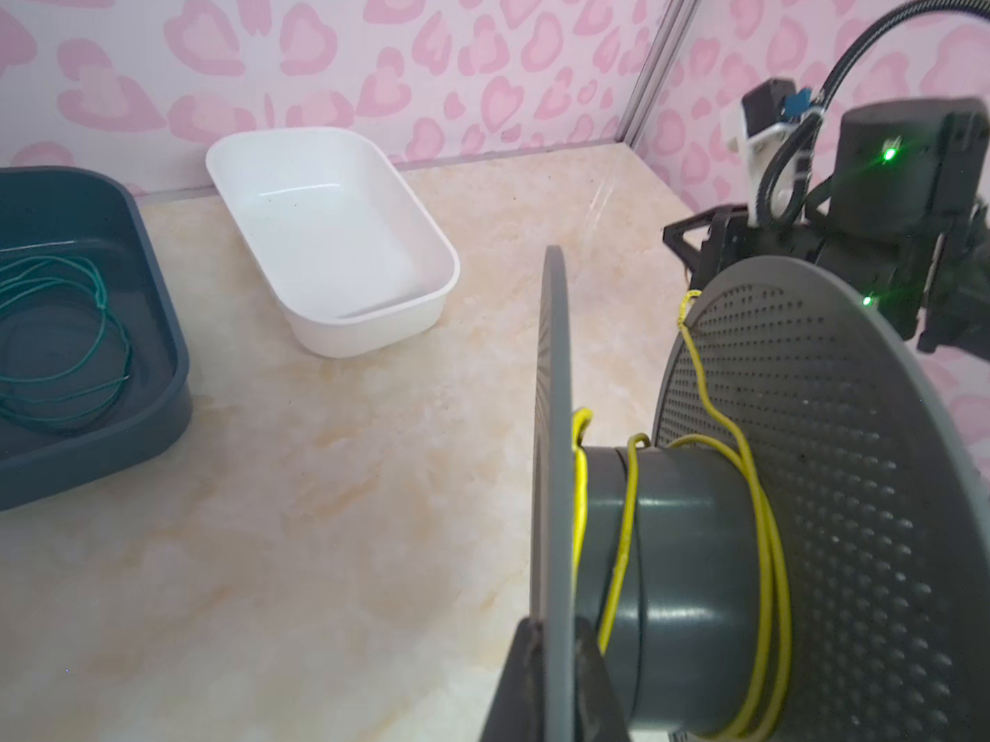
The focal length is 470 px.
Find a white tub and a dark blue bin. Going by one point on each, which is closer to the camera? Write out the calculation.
White tub: pixel (352, 250), depth ~ 50.4 cm
Dark blue bin: pixel (77, 227), depth ~ 39.6 cm
Depths: 39.6 < 50.4
Answer: dark blue bin
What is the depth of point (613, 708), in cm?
6.9
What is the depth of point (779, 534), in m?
0.116
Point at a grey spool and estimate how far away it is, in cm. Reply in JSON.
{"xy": [915, 710], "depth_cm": 7.5}
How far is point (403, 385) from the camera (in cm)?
44.0
